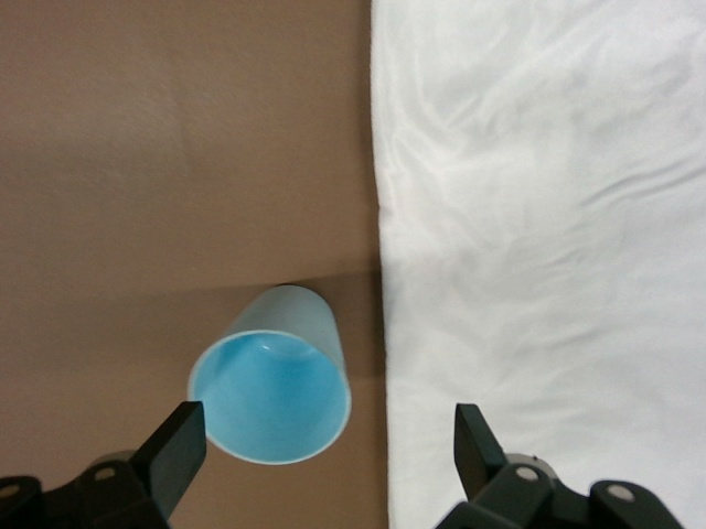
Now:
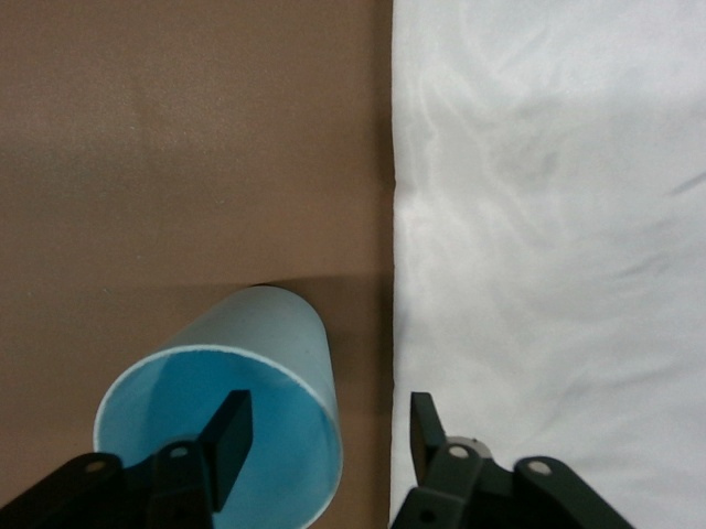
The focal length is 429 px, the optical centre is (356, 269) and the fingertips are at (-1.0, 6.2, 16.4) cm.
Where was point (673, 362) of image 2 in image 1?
[594, 327]
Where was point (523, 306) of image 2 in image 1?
[479, 292]
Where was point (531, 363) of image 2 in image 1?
[487, 333]
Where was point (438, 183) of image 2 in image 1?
[410, 208]
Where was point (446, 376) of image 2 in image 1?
[424, 345]
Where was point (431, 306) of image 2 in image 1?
[410, 295]
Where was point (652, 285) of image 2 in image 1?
[574, 272]
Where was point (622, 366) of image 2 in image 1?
[556, 332]
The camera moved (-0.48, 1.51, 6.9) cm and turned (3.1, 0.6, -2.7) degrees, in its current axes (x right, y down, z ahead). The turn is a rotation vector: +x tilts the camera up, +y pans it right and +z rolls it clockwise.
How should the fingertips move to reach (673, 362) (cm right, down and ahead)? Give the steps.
Match in image 1: (594, 327)
Lens distortion: small
Without the rotation = (594, 327) rotated by (-3.1, -0.6, 2.7) degrees = (587, 362)
Shift in x = 587 - 673 = -86 px
Pixels from centre = 587 - 356 = 231 px
Depth = (focal length × move right - pixels from centre × move ahead) / shift = (429 × (-0.48) - 231 × 6.9) / (-86) = (-205.92 - 1593.9) / (-86) = -1799.82 / (-86) = 20.9 cm
Right of the camera ≈ 15.6 cm
Down from the camera ≈ 4.6 cm
Offset = (right, down, depth) - fingertips = (15.6, 4.6, 20.9) - (-1.0, 6.2, 16.4) = (16.6, -1.6, 4.5) cm
Would closing now pinch that exact spot? no
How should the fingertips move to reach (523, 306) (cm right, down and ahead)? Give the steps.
Match in image 1: (479, 292)
Lens distortion: small
Without the rotation = (479, 292) rotated by (-3.1, -0.6, 2.7) degrees = (473, 321)
Shift in x = 473 - 523 = -50 px
Pixels from centre = 473 - 356 = 117 px
Depth = (focal length × move right - pixels from centre × move ahead) / shift = (429 × (-0.48) - 117 × 6.9) / (-50) = (-205.92 - 807.3) / (-50) = -1013.22 / (-50) = 20.3 cm
Right of the camera = (x - centre x) × depth / focal length = (523 - 356) × 20.3 / 429 = 7.9 cm
Down from the camera = (y - centre y) × depth / focal length = (306 - 269) × 20.3 / 429 = 1.8 cm
Offset = (right, down, depth) - fingertips = (7.9, 1.8, 20.3) - (-1.0, 6.2, 16.4) = (8.9, -4.4, 3.9) cm
Would closing now pinch that exact spot? no
